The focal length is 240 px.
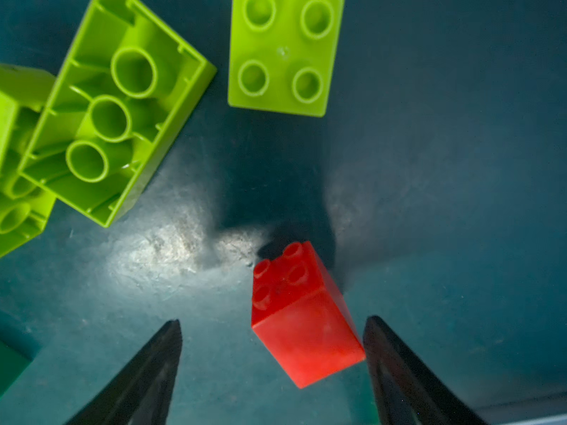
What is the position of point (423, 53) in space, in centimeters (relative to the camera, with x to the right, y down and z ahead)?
(5.3, -5.7, 9.5)

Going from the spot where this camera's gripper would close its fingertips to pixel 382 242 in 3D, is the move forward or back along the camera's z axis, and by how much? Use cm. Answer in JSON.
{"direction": "forward", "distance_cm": 2.7}

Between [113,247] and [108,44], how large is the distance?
0.258 feet

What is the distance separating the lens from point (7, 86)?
5.7 cm

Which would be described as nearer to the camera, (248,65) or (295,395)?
(248,65)

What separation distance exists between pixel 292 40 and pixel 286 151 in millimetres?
38

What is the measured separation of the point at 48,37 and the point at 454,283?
206mm

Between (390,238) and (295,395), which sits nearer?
(390,238)

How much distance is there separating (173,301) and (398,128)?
131mm

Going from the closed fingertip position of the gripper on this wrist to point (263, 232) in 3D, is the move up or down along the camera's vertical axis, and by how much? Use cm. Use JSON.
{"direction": "up", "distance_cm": 4.0}

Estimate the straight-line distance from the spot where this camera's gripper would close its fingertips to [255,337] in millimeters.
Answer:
44

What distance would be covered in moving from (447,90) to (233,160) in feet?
0.298

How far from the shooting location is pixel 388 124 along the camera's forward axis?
103mm

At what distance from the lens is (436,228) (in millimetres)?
123

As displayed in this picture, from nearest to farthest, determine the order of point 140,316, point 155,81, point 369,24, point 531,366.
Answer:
point 155,81 < point 369,24 < point 140,316 < point 531,366

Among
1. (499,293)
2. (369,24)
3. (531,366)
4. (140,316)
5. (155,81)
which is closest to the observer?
(155,81)

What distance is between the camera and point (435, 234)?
0.407 ft

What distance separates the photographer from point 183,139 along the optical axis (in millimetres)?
94

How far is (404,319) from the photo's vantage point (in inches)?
5.56

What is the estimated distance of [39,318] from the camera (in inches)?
4.50

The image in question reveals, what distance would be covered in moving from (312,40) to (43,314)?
0.170 m

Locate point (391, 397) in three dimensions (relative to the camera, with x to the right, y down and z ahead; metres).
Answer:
(0.036, 0.058, 0.086)

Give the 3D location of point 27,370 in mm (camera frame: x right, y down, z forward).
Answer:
(-146, 84, 125)

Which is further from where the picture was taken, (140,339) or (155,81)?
(140,339)

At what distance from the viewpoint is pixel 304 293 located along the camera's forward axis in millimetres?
89

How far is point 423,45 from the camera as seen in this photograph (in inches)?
3.71

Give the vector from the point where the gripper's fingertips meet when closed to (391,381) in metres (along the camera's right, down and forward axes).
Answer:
(0.040, 0.006, -0.009)
